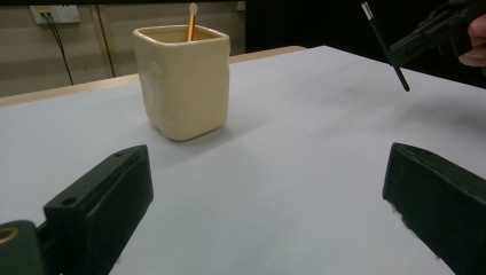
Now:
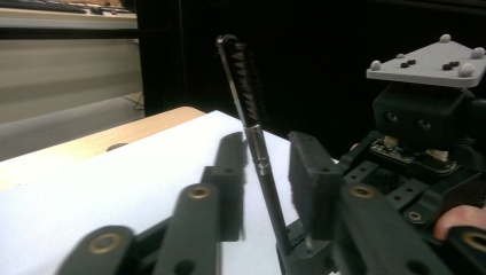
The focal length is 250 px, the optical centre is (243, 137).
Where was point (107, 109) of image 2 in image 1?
hidden
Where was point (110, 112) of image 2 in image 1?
hidden
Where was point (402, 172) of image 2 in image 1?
moved
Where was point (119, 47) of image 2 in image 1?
[225, 15]
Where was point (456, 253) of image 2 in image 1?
on the gripper
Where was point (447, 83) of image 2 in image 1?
out of view
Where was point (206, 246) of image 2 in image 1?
on the gripper
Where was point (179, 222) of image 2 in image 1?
on the gripper
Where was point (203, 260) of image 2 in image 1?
on the gripper
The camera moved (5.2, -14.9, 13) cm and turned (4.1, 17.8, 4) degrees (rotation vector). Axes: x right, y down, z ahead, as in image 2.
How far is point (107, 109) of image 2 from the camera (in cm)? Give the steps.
Match in image 1: hidden, so can't triangulate
Depth by eye: about 187.1 cm
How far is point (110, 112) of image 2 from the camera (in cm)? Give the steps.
Match in image 1: hidden, so can't triangulate
Depth by eye: about 187.4 cm
